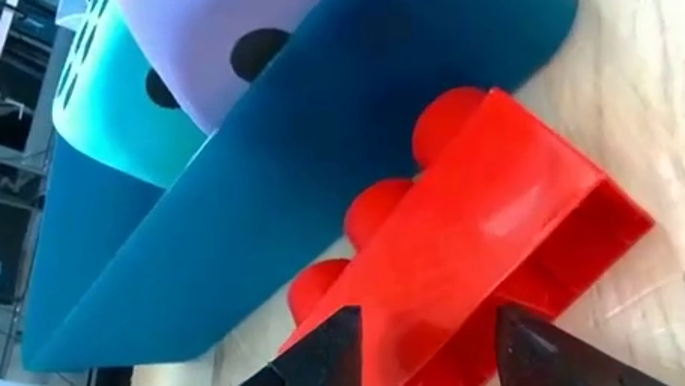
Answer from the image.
Input: Does the distance from the fingertips to the red plastic brick at column 512, row 223, in a straight line, come to at most 1 cm?
1) No 2) Yes
Output: 1) No
Input: To move away from the purple die at column 212, row 18, should the gripper go up or down in the image?
1) up 2) down
Output: 2) down
Input: In the wrist camera image, does the purple die at column 212, row 18 need to be moved right or left to be at the red plastic brick at column 512, row 223?
1) right 2) left
Output: 1) right
